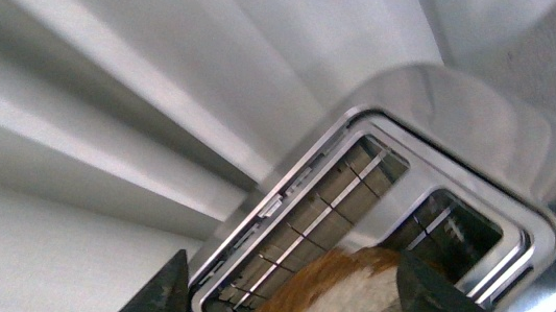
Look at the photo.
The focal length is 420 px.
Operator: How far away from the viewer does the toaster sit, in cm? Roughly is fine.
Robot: 20 cm
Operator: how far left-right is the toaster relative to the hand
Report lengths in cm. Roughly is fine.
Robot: 8 cm right
